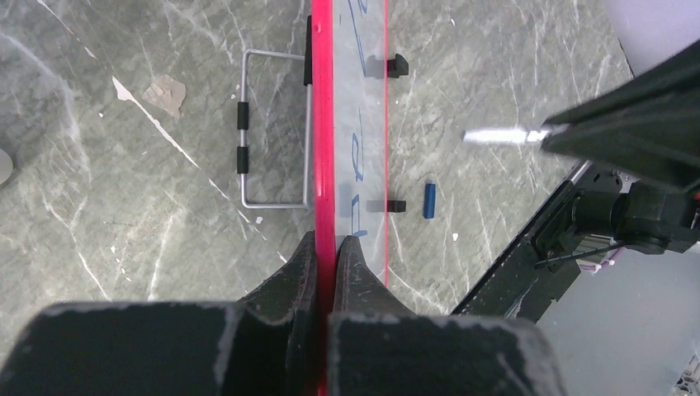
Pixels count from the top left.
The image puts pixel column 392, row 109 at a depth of 406 millimeters.
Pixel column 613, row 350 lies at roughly 591 millimeters from the camera.
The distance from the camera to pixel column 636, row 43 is 575 millimeters.
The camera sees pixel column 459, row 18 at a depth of 434 millimeters.
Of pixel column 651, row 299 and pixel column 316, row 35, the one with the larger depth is pixel column 651, row 299.
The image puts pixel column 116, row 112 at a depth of 303 millimeters.
